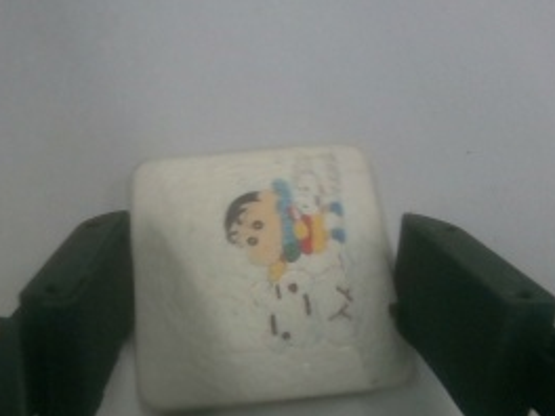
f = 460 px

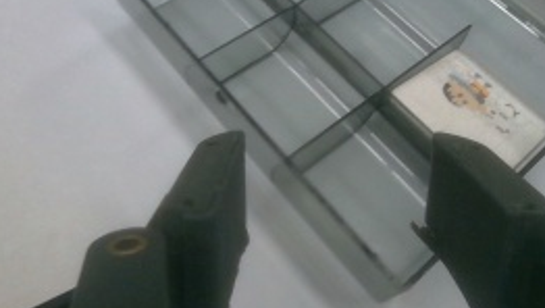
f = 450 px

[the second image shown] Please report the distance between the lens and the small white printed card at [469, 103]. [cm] About 19.3 cm.
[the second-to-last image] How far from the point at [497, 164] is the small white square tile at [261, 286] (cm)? About 7.0 cm.
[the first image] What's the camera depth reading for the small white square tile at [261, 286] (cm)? About 10.2 cm.
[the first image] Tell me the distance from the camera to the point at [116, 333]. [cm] About 7.7 cm.
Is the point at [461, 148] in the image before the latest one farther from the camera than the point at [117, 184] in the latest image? No.
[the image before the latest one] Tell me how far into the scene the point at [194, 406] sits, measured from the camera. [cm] About 9.4 cm.
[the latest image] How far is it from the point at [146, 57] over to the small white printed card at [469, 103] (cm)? About 15.3 cm.
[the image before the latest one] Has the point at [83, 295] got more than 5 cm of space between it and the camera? Yes.
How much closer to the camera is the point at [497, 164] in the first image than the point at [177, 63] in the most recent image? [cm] 7.7 cm.
